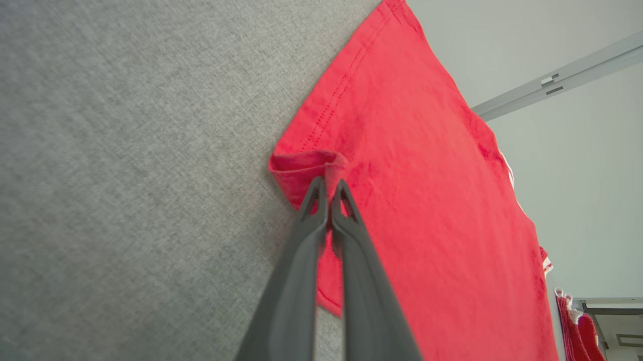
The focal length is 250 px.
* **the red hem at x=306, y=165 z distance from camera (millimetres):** 114
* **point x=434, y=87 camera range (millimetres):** 256
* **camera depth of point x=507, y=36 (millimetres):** 532
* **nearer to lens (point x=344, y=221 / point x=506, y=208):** point x=344, y=221
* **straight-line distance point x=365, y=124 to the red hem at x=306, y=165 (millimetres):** 61
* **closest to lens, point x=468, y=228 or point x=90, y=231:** point x=90, y=231
